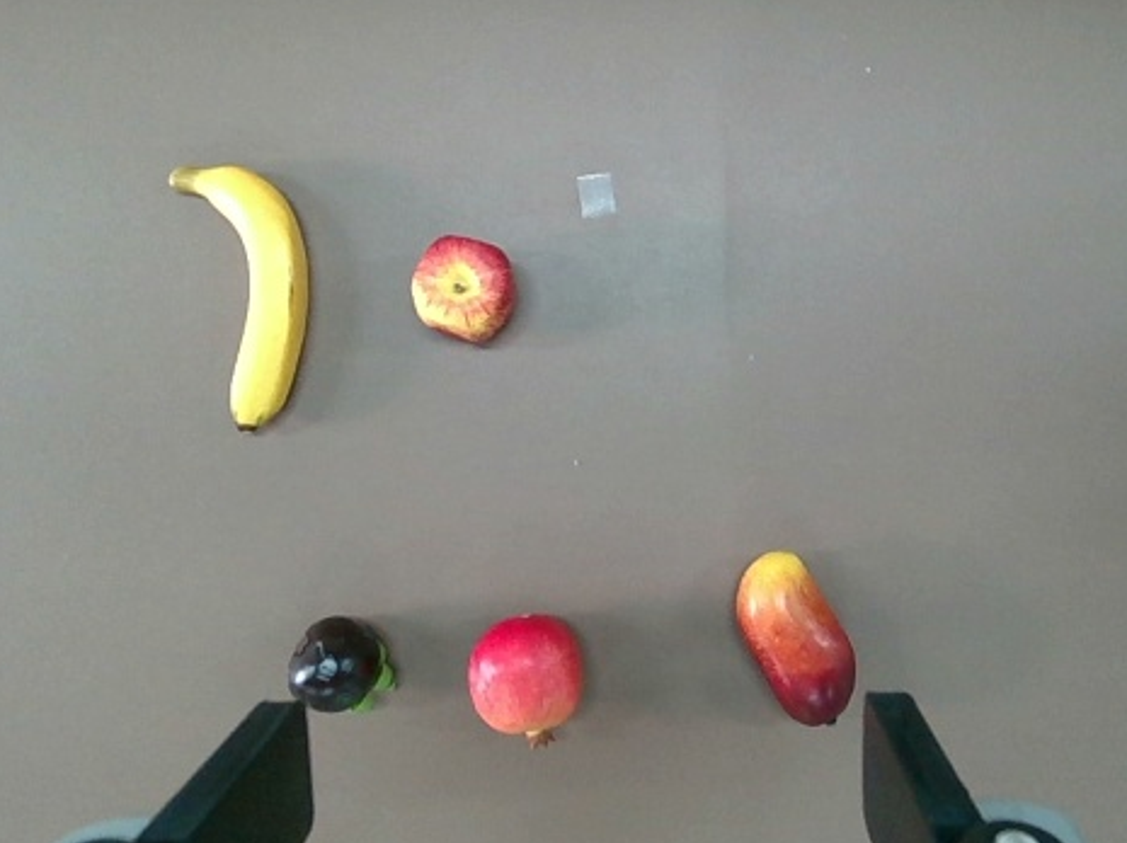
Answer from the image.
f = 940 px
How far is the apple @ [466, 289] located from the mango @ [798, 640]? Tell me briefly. roughly 31.9 centimetres
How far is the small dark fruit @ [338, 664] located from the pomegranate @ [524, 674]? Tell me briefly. roughly 12.7 centimetres
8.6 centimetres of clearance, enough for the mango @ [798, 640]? yes
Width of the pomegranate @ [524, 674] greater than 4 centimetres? yes
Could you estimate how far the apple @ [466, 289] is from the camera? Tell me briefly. Roughly 61.6 centimetres from the viewpoint.
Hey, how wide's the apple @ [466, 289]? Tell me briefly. Close to 6.9 centimetres.
